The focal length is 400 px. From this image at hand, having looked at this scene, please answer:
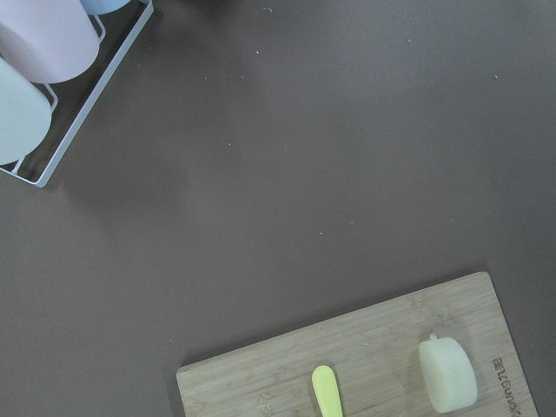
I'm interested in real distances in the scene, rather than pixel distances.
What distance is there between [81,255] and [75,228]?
0.027 meters

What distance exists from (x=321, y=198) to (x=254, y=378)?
0.625 feet

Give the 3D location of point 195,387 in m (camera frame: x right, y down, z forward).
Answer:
(-0.076, 0.161, 0.368)

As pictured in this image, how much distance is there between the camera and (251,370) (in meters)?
0.376

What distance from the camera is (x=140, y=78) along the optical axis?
0.429 m

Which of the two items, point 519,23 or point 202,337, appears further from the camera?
point 519,23

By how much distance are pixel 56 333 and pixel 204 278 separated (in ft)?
0.472

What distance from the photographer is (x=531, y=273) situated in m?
0.447

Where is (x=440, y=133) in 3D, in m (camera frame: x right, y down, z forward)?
(0.186, -0.089, 0.462)

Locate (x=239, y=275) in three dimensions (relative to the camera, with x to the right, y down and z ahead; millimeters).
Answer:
(-39, 65, 407)

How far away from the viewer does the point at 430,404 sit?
0.391 meters

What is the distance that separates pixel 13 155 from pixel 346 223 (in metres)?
0.306

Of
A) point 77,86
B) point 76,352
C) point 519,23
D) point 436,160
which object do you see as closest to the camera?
point 76,352

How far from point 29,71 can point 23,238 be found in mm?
162

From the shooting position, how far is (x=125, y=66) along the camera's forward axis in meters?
0.429

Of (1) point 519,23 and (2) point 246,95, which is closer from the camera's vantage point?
(2) point 246,95

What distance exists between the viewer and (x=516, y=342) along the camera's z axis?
431 mm

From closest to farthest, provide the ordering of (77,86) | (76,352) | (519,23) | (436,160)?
(76,352), (77,86), (436,160), (519,23)

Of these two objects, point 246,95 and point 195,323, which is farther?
point 246,95

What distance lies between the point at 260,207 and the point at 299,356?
0.499 feet

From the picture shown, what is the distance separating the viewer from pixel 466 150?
46.3 cm

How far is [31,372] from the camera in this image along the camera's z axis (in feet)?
1.208

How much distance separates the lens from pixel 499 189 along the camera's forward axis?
46.0 centimetres
